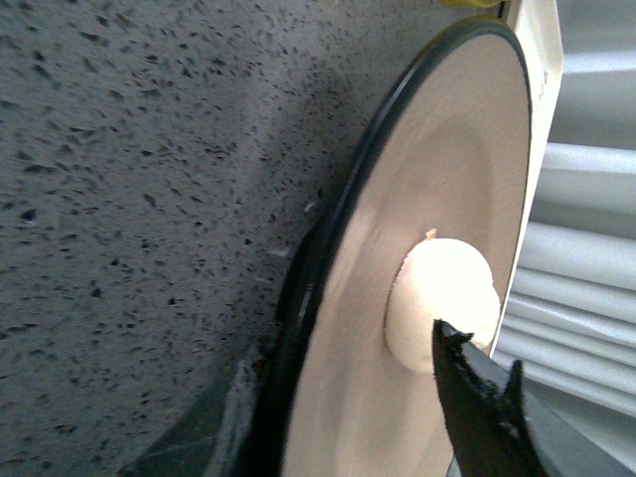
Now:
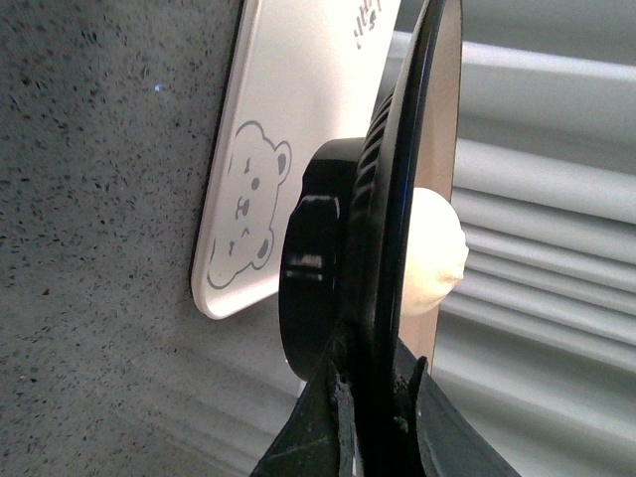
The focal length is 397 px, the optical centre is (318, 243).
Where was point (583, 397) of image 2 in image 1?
out of view
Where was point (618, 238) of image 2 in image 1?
out of view
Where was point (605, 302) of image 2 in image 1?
out of view
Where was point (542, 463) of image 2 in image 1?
out of view
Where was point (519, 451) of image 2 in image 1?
out of view
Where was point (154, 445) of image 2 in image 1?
out of view
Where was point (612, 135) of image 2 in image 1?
out of view
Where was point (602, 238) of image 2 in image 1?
out of view
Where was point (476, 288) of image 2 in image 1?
out of view
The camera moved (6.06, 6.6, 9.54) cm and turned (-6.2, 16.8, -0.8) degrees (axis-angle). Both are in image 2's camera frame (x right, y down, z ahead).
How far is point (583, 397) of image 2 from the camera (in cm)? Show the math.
Match in image 1: out of view, so can't triangulate
Depth by eye ≈ 46.4 cm
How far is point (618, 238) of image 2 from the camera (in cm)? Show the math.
Match in image 1: out of view, so can't triangulate
Depth by eye ≈ 42.9 cm
